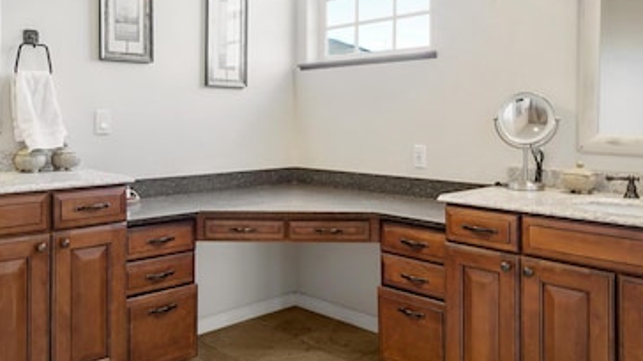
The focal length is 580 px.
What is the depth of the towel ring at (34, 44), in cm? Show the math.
Opposite edges: (24, 29), (51, 74)
Physical size ≈ 24.8 cm
Size in the image = √((51 − 24)² + (74 − 29)²) = 52 px
Depth = focal length × physical size / size in the image = 580 × 24.8 / 52 = 276.6 cm
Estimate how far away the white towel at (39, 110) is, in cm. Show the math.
Opposite edges: (33, 70), (41, 150)
Physical size ≈ 37.0 cm
Size in the image = √((41 − 33)² + (150 − 70)²) = 80 px
Depth = focal length × physical size / size in the image = 580 × 37.0 / 80 = 268.2 cm
